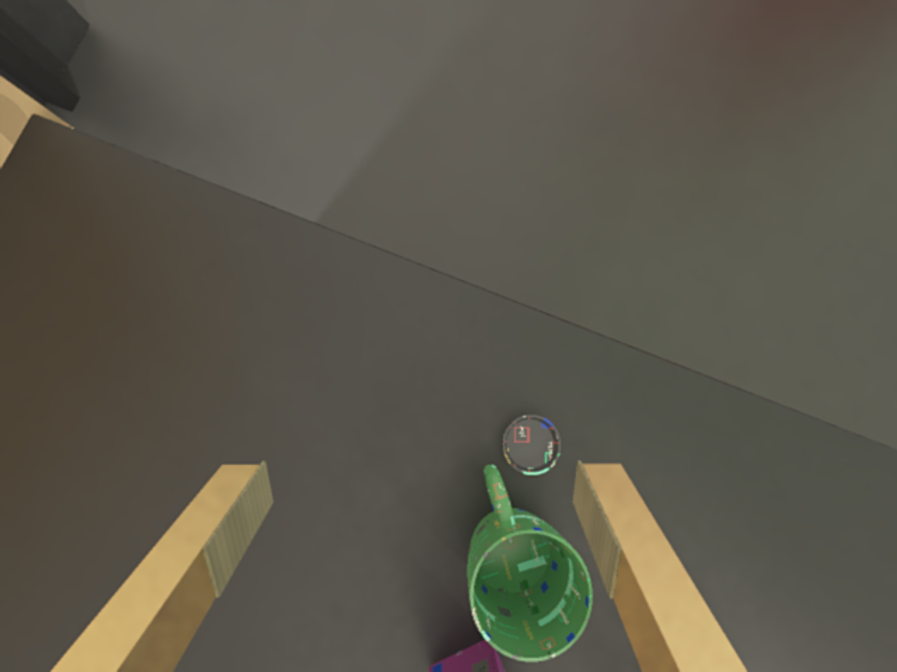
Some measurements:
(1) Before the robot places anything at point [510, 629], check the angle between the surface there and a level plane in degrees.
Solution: 87°
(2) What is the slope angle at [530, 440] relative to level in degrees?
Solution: 0°
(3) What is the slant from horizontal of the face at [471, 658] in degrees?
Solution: 90°
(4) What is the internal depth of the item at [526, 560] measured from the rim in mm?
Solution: 72mm
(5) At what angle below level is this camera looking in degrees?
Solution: 83°
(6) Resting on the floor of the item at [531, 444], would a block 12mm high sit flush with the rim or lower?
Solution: no
